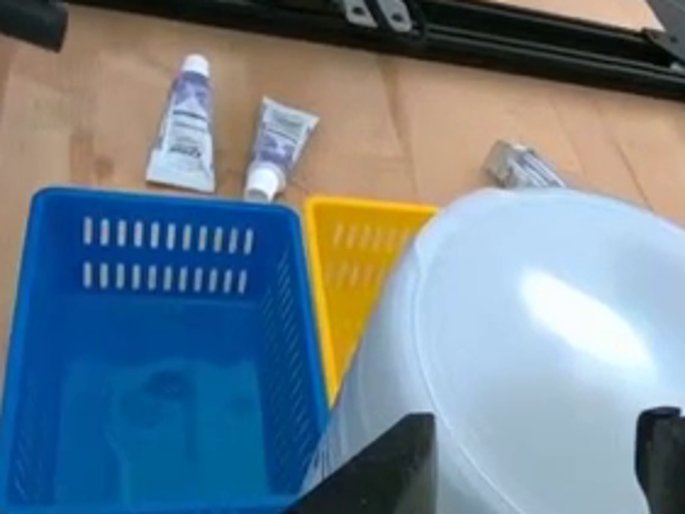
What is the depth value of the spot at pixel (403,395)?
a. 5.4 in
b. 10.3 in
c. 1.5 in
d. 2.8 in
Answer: a. 5.4 in
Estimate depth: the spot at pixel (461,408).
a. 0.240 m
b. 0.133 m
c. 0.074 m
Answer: b. 0.133 m
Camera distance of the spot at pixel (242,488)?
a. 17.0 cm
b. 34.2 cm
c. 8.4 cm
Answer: b. 34.2 cm
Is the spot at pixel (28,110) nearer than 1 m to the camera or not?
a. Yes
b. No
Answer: a. Yes
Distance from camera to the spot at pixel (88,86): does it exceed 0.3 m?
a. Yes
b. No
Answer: a. Yes
